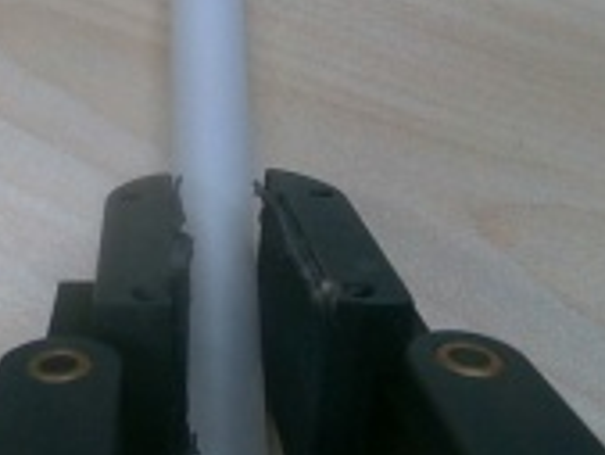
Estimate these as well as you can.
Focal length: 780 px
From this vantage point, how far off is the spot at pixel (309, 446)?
78 mm

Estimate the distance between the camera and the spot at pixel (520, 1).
144 mm

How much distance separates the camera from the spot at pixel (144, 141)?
122 mm

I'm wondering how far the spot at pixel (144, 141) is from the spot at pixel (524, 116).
62 mm

